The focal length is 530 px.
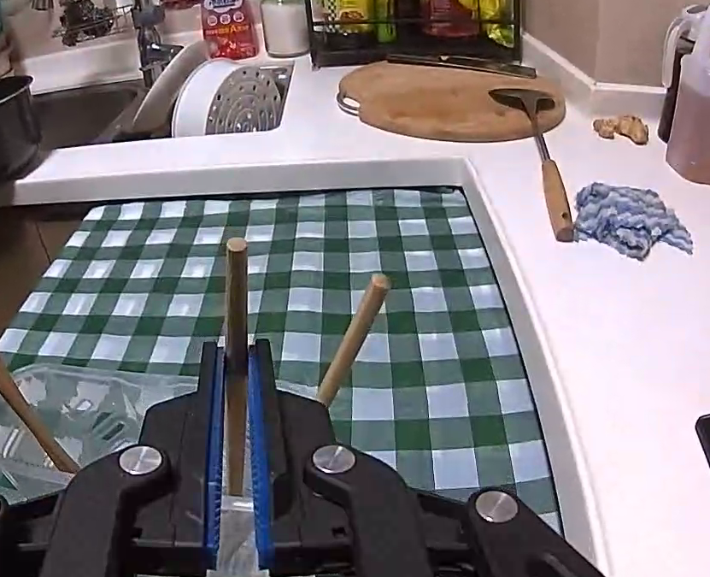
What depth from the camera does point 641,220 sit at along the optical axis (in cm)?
43.9

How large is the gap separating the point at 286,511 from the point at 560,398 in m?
0.294

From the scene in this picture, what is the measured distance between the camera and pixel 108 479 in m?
0.072

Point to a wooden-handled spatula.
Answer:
(542,150)

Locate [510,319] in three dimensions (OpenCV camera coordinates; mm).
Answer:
(143, 30, 466)

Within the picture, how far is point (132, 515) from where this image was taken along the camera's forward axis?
0.227ft

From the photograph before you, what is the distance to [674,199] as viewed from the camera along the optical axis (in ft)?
1.711

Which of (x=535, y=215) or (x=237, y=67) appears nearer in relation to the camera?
(x=535, y=215)

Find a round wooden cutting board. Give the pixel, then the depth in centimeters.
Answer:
(439, 99), 70.3 centimeters

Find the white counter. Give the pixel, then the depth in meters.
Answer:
(575,286), 0.412 meters

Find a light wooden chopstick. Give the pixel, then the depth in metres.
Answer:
[234,346], 0.126 metres

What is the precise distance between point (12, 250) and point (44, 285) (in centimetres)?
25.8

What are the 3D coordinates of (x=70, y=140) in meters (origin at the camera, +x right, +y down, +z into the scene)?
(-0.457, -0.238, 0.737)

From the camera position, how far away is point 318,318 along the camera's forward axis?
46.7 centimetres

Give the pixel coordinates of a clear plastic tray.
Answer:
(64, 415)

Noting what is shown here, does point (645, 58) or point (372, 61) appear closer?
point (645, 58)

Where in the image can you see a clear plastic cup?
[237, 558]

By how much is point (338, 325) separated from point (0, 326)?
69.4 centimetres

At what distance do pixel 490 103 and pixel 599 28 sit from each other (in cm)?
19.8

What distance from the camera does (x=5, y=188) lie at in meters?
0.597

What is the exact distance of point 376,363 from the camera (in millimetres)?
428

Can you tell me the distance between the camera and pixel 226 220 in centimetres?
59.8
